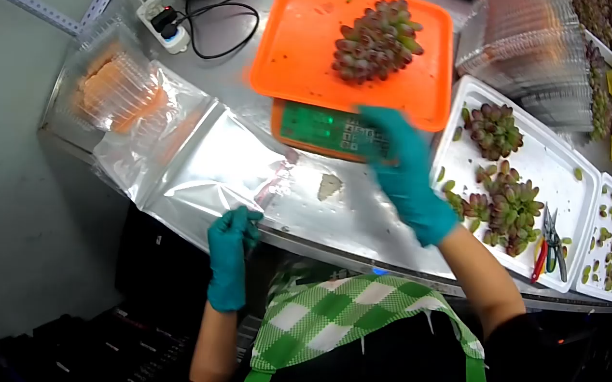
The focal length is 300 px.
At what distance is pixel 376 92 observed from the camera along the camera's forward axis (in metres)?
0.404

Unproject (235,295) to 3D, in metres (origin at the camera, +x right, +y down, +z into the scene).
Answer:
(-0.095, 0.142, 0.375)

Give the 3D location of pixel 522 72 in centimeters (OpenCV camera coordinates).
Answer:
(36.7, -19.0, 37.1)

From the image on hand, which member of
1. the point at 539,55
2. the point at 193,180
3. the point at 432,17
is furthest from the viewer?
the point at 193,180

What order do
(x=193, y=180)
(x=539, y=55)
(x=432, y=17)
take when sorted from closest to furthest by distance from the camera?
(x=539, y=55) < (x=432, y=17) < (x=193, y=180)

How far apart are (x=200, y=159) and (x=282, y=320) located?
350 mm

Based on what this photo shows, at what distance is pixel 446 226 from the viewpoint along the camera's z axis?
0.972 ft

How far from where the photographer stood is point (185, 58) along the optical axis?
54.1 centimetres

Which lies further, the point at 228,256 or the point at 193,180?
the point at 193,180

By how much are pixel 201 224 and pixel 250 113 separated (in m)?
0.220

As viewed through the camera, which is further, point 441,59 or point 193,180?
point 193,180

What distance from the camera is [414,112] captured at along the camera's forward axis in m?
0.406

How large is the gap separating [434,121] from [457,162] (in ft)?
0.440

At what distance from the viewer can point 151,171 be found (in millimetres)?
497

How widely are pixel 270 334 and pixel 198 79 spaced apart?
488mm

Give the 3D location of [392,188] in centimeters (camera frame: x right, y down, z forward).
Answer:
(8.8, -0.2, 29.6)

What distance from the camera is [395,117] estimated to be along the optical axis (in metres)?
0.284

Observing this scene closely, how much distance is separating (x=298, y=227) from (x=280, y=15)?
14.12 inches

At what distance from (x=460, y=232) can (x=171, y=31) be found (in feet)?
1.994

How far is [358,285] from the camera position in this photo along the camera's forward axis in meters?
0.272

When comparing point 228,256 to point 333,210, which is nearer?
point 228,256

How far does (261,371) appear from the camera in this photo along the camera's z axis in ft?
0.653

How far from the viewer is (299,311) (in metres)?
0.258
